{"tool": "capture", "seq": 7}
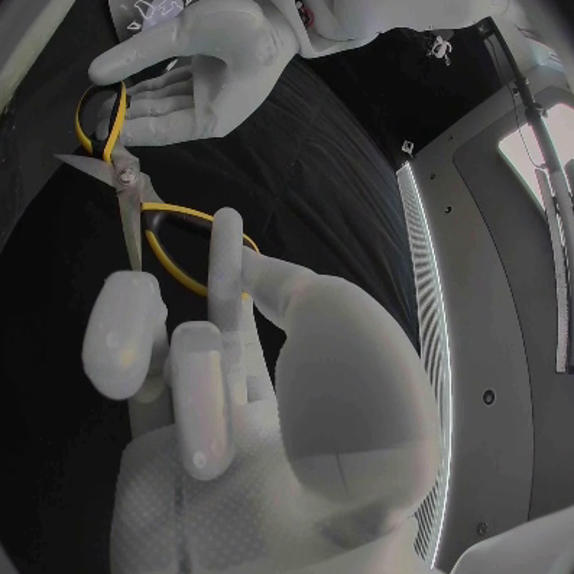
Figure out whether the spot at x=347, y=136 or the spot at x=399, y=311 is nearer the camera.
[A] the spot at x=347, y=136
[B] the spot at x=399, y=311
B
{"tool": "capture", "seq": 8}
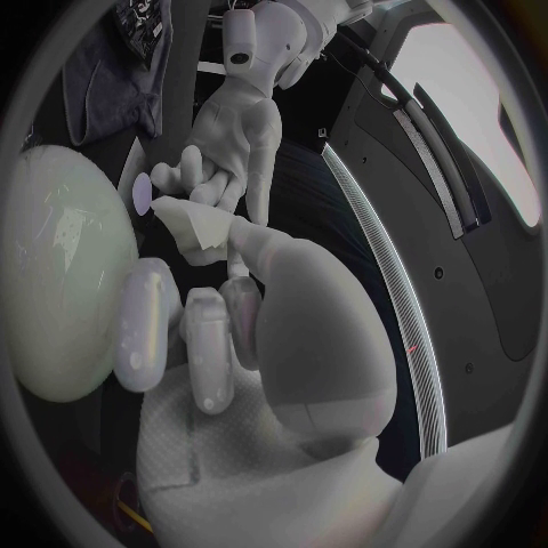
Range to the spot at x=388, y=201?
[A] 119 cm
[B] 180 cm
A
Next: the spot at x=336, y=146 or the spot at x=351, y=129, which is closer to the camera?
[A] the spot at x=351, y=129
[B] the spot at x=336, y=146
A
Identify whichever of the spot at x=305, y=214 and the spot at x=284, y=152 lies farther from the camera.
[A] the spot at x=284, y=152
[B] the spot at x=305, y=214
A
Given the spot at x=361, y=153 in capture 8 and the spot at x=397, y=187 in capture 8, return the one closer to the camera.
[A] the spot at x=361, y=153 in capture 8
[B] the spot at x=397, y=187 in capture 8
B
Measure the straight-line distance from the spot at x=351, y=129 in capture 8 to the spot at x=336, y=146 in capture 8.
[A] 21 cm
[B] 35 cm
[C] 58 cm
B
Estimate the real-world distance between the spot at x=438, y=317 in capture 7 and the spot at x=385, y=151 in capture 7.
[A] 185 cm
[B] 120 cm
A
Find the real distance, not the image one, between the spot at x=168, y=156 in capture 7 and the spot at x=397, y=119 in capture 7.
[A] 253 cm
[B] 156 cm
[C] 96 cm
A
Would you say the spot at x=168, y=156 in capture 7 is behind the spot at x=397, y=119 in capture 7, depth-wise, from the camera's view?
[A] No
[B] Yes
A
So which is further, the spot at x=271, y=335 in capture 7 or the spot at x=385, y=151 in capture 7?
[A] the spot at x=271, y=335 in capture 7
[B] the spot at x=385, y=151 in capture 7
B
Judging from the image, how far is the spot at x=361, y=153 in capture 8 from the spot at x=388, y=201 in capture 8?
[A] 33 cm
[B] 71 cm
B
